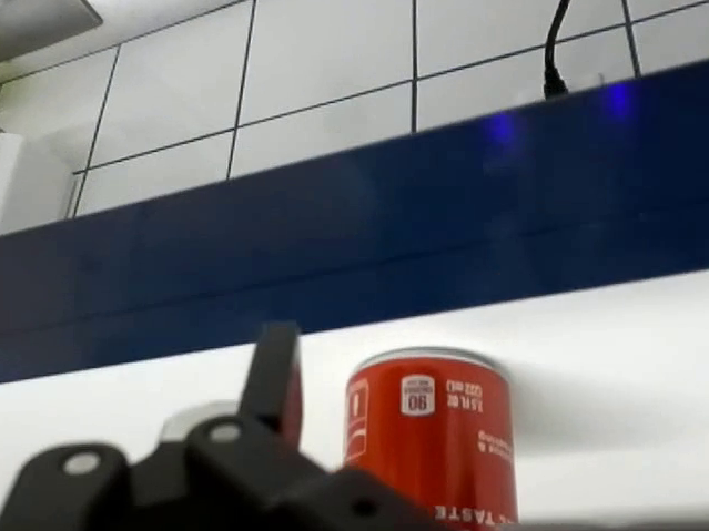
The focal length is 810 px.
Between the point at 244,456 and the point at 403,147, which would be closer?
the point at 244,456

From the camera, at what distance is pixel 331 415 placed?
12.33 inches

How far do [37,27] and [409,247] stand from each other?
92.1cm

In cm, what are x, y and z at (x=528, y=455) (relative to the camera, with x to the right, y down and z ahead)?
(7.5, 8.1, 34.7)

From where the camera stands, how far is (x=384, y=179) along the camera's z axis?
28.4 cm

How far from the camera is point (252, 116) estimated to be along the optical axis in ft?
2.839

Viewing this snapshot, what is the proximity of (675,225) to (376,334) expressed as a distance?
9.6 cm

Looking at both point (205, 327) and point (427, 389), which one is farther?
point (205, 327)

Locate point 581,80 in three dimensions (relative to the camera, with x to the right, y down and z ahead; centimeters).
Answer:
(20.0, -16.3, 70.9)

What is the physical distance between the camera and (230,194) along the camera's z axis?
31.2 cm

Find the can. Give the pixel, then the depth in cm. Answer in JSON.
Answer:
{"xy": [431, 432], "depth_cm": 24.6}

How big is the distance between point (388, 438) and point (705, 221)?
112 millimetres

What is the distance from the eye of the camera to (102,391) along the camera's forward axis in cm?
31.2

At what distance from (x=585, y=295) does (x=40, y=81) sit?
1010 mm

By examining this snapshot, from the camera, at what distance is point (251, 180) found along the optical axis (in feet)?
1.022

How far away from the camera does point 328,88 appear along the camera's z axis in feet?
2.752

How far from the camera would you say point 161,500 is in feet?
0.354

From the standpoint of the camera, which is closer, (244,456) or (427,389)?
(244,456)
